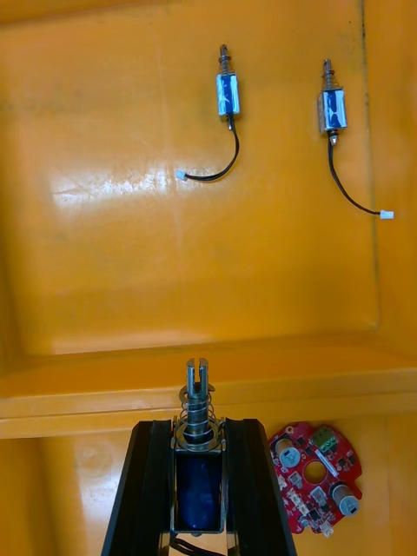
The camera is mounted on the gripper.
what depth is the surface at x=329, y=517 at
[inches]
Somewhere near 11.0 inches.
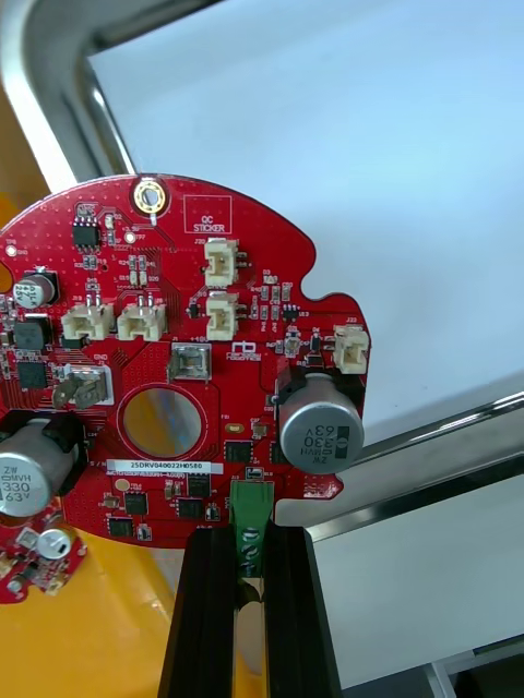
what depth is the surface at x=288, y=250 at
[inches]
Somewhere near 3.8 inches.
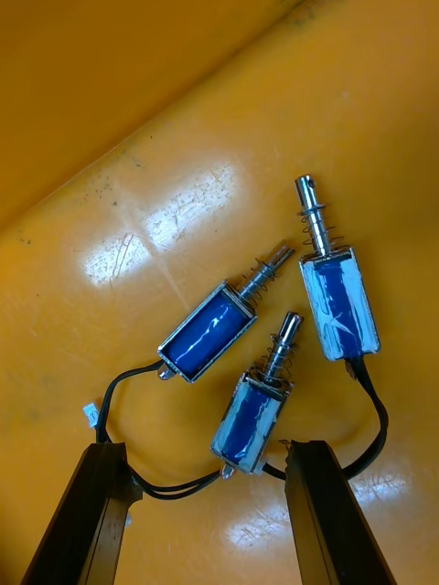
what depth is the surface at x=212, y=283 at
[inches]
Somewhere near 4.7 inches.
